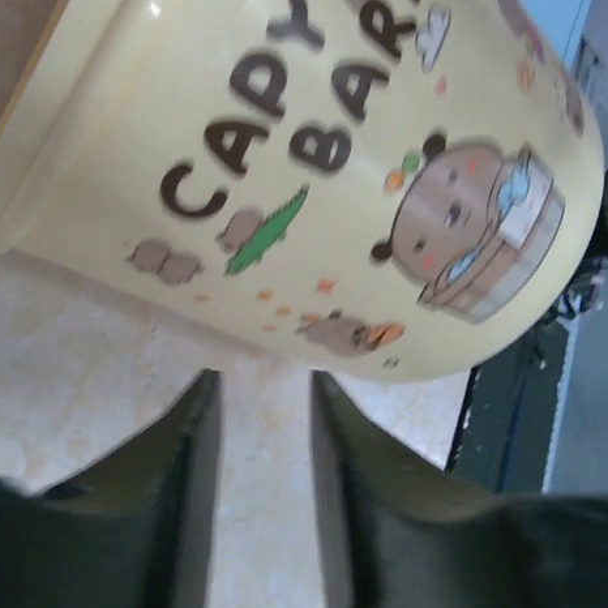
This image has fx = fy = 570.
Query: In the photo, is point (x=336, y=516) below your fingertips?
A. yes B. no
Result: A.
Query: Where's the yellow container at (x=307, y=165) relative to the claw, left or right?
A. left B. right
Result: B.
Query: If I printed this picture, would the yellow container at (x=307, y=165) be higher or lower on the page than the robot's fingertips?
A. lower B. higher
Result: B.
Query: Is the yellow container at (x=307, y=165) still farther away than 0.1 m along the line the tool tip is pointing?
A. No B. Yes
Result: A.
